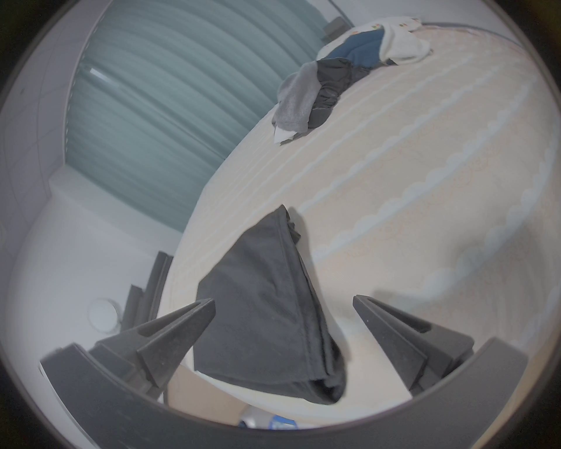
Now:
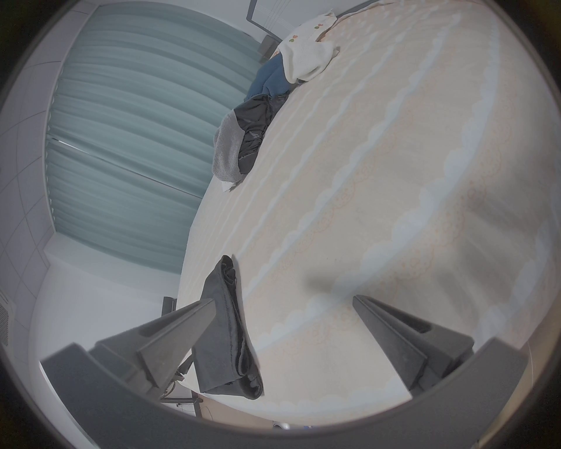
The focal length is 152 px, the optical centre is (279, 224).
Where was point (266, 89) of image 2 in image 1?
[352, 57]
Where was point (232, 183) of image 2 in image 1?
[292, 134]
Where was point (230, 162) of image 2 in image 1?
[301, 108]
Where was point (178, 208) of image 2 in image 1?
[197, 164]
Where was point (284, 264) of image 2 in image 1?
[409, 216]
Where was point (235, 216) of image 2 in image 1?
[296, 166]
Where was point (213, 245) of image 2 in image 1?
[249, 197]
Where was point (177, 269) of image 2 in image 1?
[179, 226]
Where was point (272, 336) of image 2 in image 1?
hidden
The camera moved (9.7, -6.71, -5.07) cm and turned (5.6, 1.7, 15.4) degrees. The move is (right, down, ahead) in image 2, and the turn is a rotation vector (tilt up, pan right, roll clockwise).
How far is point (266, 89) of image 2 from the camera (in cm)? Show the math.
In image 1: (352, 57)
Lens distortion: too large to triangulate
Estimated depth: about 33.3 cm
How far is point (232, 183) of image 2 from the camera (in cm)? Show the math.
In image 1: (292, 134)
Lens distortion: too large to triangulate
Estimated depth: about 39.0 cm
